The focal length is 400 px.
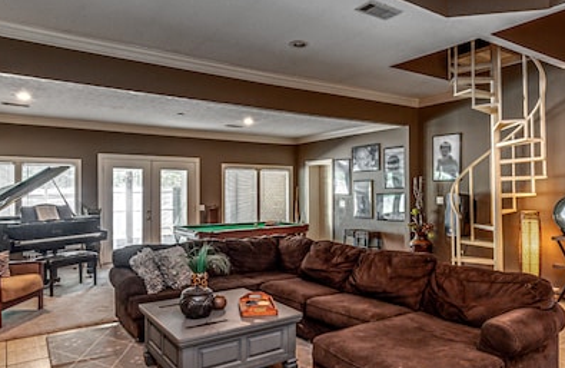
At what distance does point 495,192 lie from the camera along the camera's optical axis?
5.01 meters

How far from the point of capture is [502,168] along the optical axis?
5802 millimetres

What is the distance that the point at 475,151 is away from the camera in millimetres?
6175

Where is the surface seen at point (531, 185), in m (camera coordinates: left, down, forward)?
(-3.23, 0.03, 5.16)

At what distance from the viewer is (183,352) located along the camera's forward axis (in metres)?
2.45

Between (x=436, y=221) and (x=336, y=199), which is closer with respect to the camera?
(x=436, y=221)

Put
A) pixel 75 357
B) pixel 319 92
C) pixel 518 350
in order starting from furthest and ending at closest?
pixel 319 92
pixel 75 357
pixel 518 350

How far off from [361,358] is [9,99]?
582cm

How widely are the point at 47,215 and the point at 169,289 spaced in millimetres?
3502

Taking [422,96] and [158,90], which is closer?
[158,90]

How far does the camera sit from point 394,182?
24.1 feet

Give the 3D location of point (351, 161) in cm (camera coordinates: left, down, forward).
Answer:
(-144, -47, 837)

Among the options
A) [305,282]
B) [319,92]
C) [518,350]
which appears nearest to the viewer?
[518,350]

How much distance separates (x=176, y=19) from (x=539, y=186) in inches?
194

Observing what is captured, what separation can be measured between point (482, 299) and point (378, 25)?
98.2 inches

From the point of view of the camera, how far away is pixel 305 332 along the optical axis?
11.6 feet

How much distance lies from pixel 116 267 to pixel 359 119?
4.06 m

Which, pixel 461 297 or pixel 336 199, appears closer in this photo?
pixel 461 297

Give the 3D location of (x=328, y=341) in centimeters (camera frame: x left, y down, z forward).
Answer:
(-29, 99, 245)

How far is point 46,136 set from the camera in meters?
7.04

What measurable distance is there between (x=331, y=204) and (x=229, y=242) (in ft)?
15.6

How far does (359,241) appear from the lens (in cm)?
796

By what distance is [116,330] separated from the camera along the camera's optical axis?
152 inches
